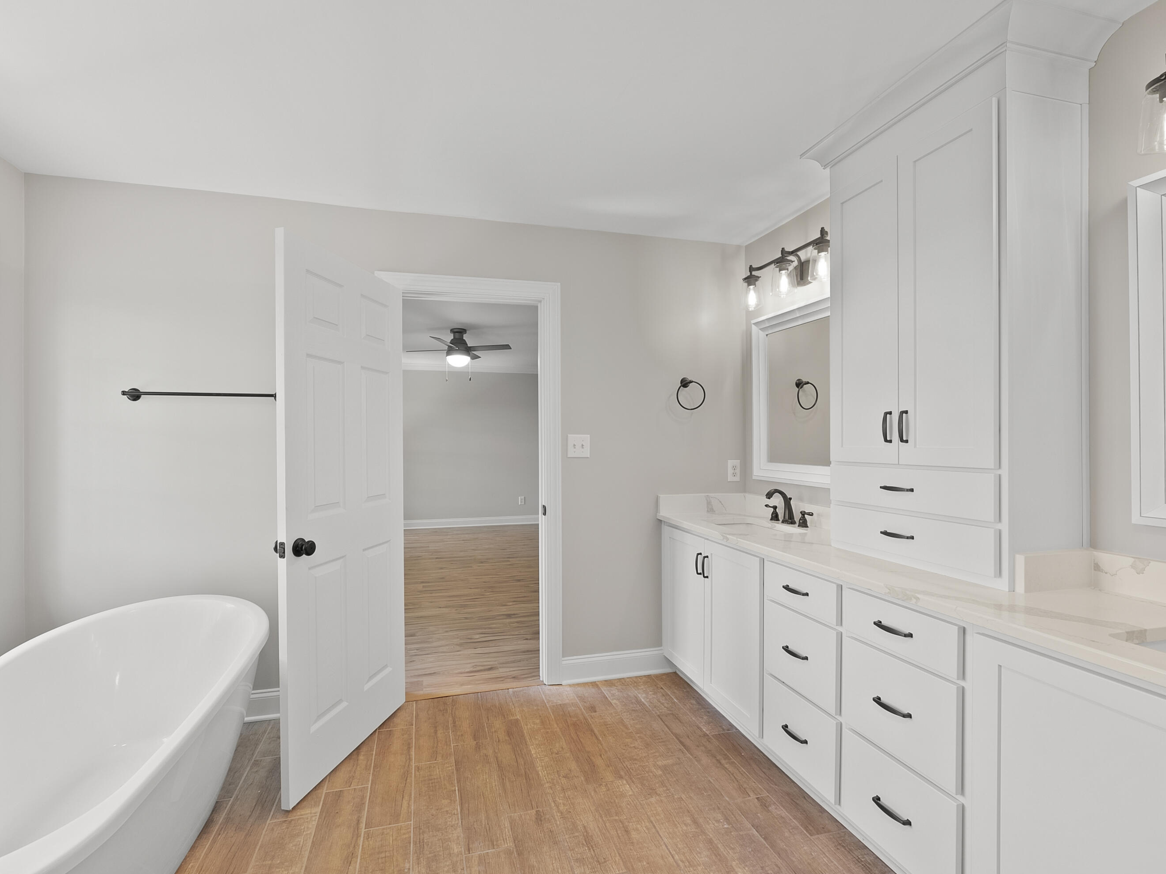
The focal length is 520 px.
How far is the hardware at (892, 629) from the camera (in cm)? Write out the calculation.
Edges: (872, 622), (912, 637)
Physical size ≈ 11.9 cm
Size in pixels = √((912 − 872)² + (637 − 622)²) = 43 px
Depth = focal length × physical size ÷ size in pixels = 520 × 11.9 ÷ 43 = 143.9 cm
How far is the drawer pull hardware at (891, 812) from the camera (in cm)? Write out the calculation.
Edges: (872, 797), (910, 826)
Physical size ≈ 13.6 cm
Size in pixels = √((910 − 872)² + (826 − 797)²) = 48 px
Depth = focal length × physical size ÷ size in pixels = 520 × 13.6 ÷ 48 = 147.3 cm
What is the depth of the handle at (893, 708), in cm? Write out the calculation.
Edges: (872, 698), (910, 718)
Physical size ≈ 12.2 cm
Size in pixels = √((910 − 872)² + (718 − 698)²) = 43 px
Depth = focal length × physical size ÷ size in pixels = 520 × 12.2 ÷ 43 = 147.5 cm
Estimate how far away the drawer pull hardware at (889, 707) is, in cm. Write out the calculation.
Edges: (872, 698), (910, 718)
Physical size ≈ 12.2 cm
Size in pixels = √((910 − 872)² + (718 − 698)²) = 43 px
Depth = focal length × physical size ÷ size in pixels = 520 × 12.2 ÷ 43 = 147.5 cm
